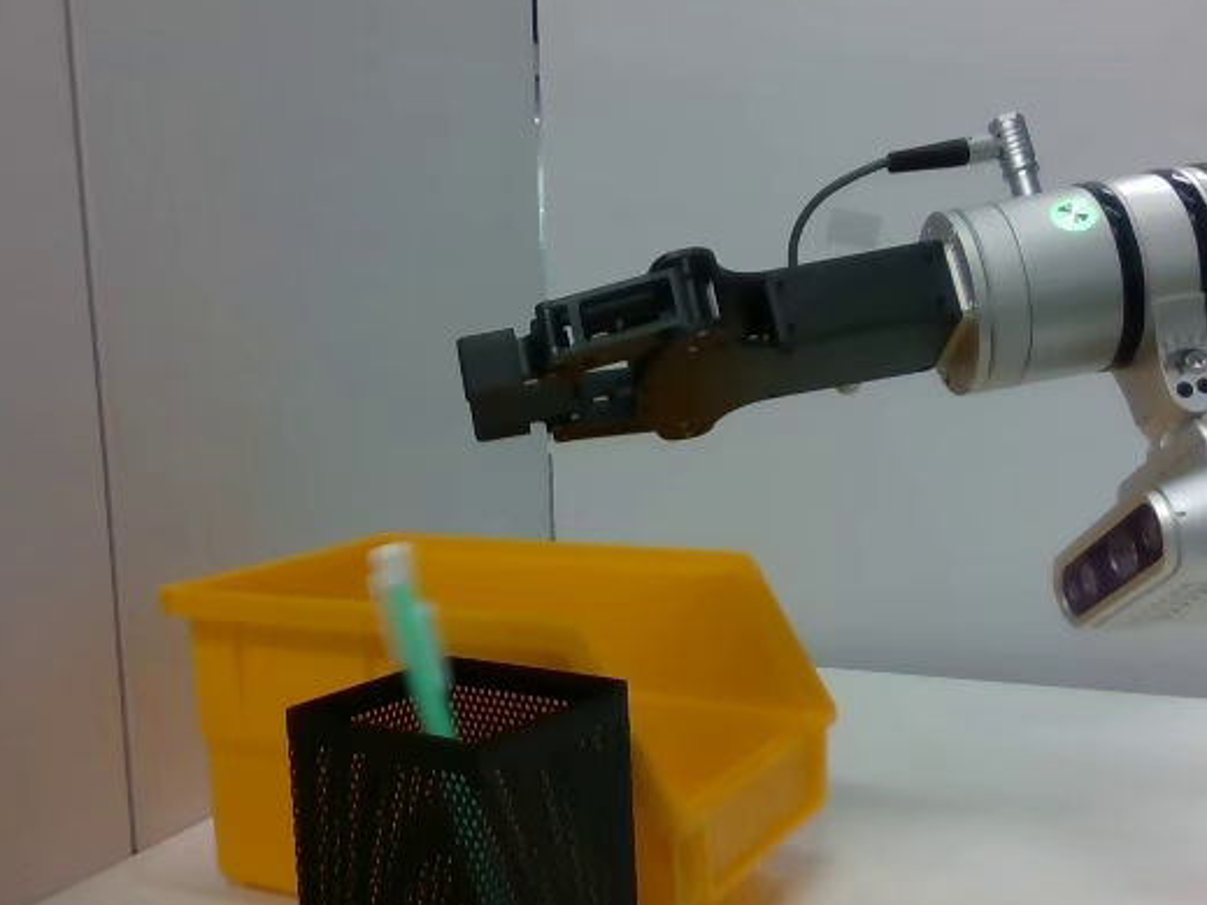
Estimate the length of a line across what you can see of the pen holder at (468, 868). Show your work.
Physical span ≈ 9.5 cm
Edge pixels: (298, 873), (632, 858)
Span in pixels = √((632 - 298)² + (873 - 858)²) = 334 px
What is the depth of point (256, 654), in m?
0.516
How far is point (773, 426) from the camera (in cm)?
86.1
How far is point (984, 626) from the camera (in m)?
0.826
